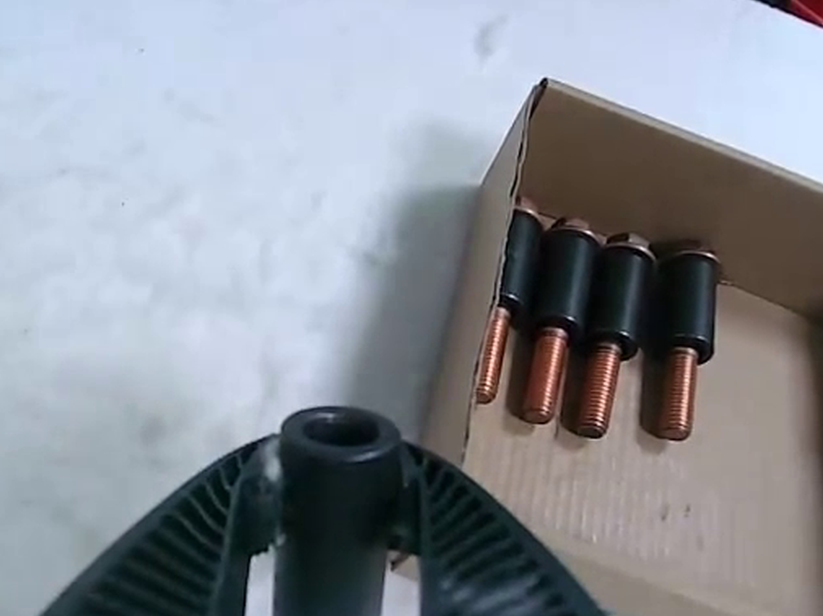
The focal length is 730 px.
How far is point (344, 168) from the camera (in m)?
0.257
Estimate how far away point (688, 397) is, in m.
0.235
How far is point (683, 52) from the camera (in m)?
0.341
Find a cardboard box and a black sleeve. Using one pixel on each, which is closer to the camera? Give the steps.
Cardboard box: at (682, 169), depth ≈ 23.4 cm
Black sleeve: at (332, 529), depth ≈ 12.4 cm
Depths: 12.4 < 23.4
Answer: black sleeve
